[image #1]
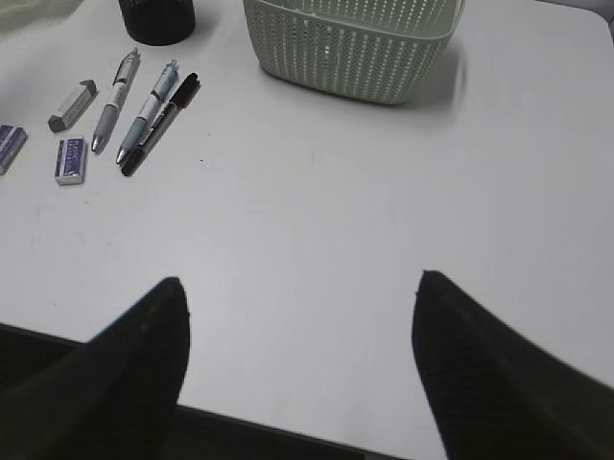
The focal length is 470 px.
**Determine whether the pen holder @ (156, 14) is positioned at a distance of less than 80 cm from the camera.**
Yes.

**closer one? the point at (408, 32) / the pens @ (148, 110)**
The pens @ (148, 110).

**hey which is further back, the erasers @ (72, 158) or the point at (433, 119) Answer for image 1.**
The point at (433, 119).

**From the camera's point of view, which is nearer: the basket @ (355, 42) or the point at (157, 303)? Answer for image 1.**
The point at (157, 303).

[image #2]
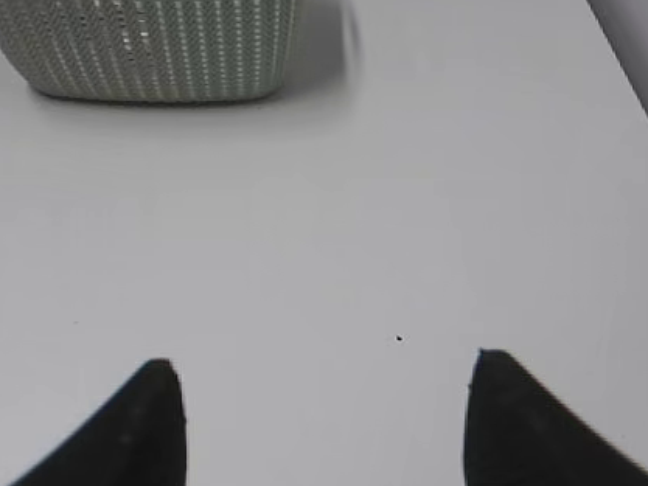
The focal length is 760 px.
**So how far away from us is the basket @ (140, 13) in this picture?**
43.3 cm.

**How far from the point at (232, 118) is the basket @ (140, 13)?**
9.0 cm.

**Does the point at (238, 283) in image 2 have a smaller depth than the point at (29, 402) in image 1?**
No.

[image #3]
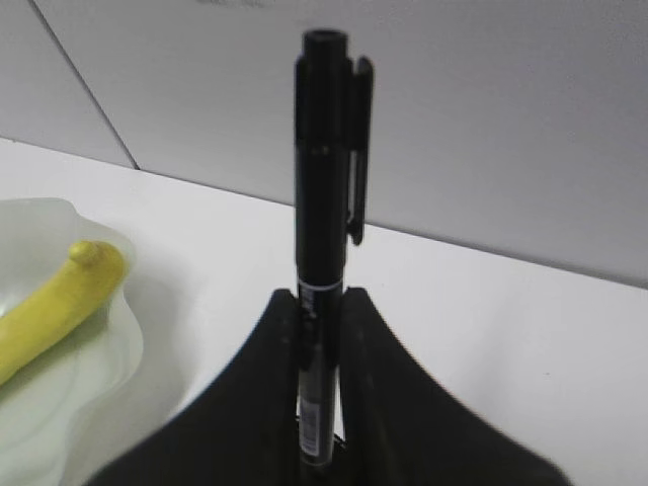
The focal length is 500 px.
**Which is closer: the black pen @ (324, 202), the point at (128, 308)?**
The black pen @ (324, 202).

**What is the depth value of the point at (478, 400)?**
26.7 cm.

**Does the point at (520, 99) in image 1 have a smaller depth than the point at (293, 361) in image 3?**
No.

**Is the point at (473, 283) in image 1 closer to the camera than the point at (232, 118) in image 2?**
Yes.

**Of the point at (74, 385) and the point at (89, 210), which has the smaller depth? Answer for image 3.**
The point at (74, 385).

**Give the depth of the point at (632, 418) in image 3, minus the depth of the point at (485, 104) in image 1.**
-24.6 cm.

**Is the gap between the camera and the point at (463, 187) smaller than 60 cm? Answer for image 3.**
Yes.

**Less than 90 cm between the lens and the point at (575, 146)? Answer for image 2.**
Yes.

